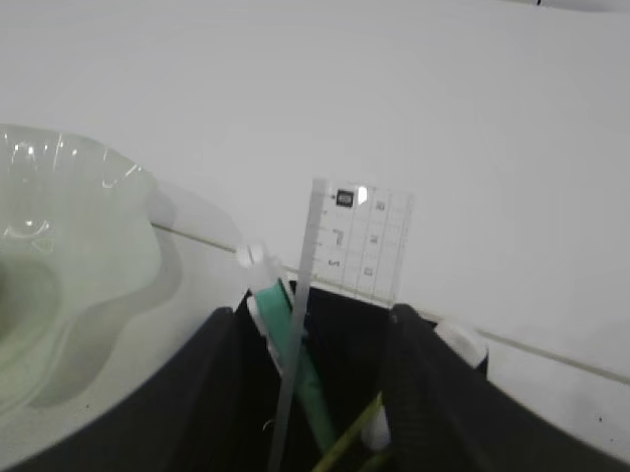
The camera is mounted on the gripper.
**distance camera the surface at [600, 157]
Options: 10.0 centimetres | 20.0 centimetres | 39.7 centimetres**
39.7 centimetres

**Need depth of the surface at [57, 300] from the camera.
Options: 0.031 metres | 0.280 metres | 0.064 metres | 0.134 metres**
0.280 metres

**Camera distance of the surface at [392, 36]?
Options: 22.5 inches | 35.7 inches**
22.5 inches

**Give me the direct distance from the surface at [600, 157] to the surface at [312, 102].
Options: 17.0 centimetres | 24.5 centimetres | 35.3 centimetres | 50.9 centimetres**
24.5 centimetres

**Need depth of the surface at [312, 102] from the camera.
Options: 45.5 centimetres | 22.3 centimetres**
45.5 centimetres

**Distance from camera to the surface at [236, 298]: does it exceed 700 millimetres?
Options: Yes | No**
No

